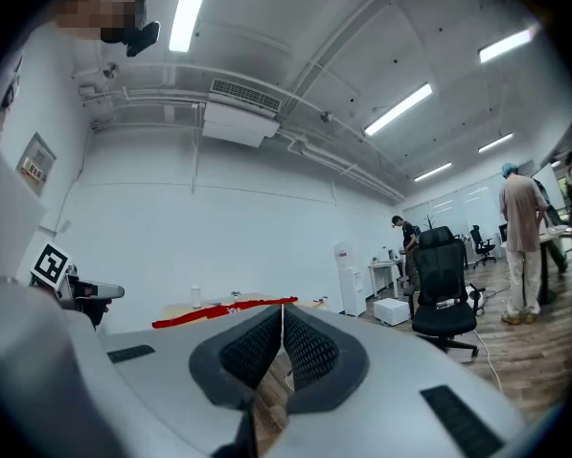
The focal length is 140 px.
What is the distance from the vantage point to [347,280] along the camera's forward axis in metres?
2.292

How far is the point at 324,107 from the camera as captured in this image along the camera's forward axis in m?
2.198

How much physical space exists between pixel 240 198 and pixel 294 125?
4.849ft

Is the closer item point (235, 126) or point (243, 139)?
point (235, 126)

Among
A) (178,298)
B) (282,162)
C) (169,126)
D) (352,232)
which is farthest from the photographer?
(352,232)

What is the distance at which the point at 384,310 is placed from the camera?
1.619 metres

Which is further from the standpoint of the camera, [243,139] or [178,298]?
[243,139]

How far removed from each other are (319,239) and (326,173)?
1593 mm

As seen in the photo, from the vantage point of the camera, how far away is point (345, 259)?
93.89 inches

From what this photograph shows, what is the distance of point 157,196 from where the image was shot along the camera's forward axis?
1360 mm

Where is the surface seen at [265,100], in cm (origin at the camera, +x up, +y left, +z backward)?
(158.0, 23.7, -143.8)

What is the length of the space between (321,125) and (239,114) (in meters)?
1.835

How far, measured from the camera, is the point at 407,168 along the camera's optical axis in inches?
155.62

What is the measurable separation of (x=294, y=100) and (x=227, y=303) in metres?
2.853

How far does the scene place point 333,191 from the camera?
3.050m

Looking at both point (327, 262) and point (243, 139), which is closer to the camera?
point (243, 139)

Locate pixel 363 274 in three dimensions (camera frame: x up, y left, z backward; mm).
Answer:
(-963, -1662, -2817)

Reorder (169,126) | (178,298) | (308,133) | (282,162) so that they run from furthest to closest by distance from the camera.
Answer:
(282,162)
(308,133)
(169,126)
(178,298)

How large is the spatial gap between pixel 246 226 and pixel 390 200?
5.680 meters

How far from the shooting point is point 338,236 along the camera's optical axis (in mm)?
2720

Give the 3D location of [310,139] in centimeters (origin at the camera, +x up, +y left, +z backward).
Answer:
(158.0, -44.1, -232.4)

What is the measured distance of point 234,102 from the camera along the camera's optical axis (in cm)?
137.3

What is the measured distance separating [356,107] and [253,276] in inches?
134.67
